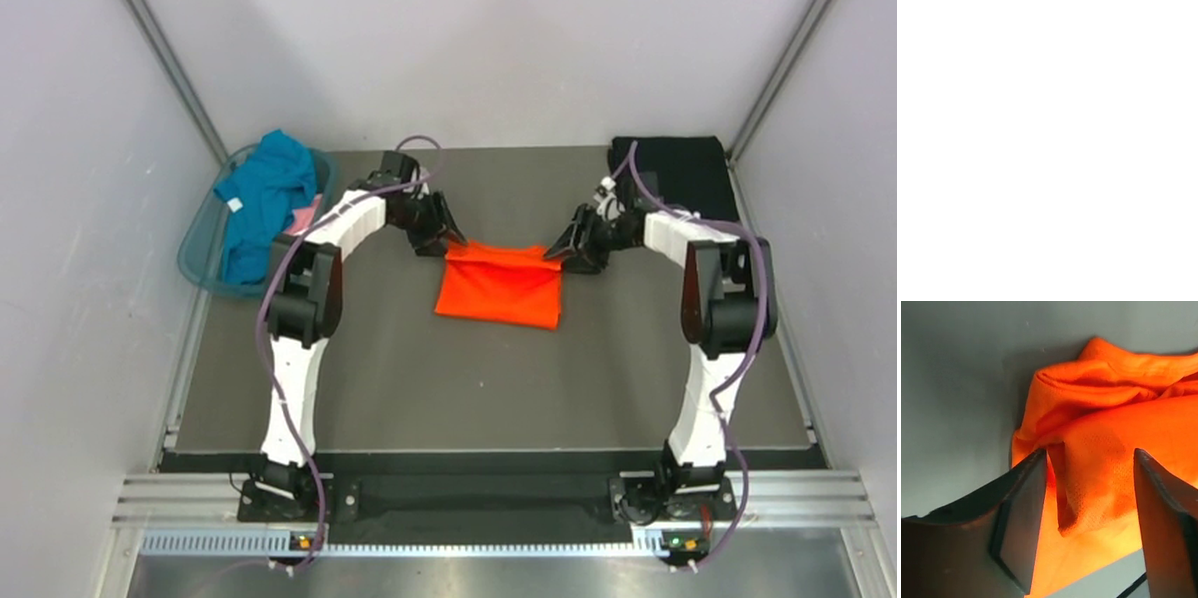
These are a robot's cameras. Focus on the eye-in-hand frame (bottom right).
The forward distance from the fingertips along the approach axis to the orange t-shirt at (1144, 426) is 2.5 centimeters.
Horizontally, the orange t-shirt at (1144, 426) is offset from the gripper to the right.
